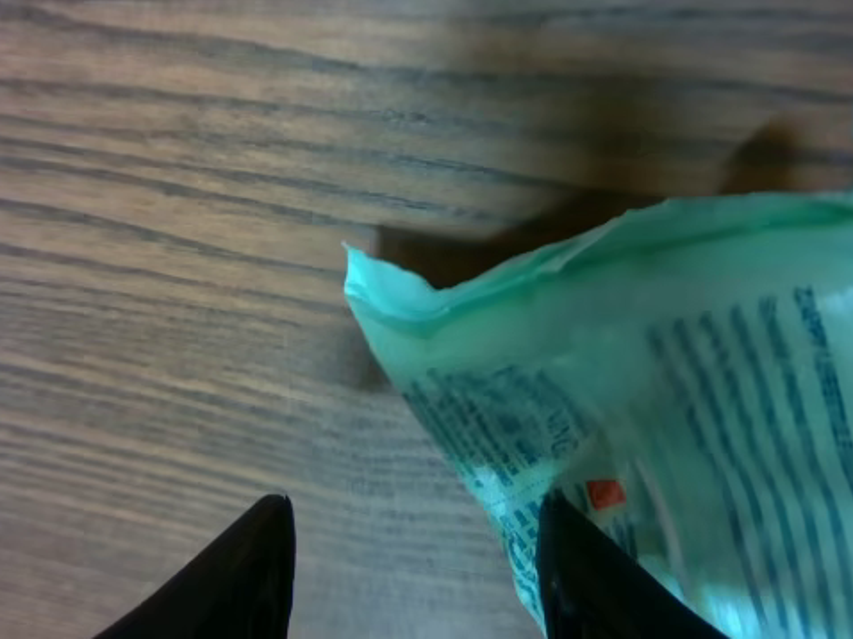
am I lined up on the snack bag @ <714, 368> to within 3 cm no
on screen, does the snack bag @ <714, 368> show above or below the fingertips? above
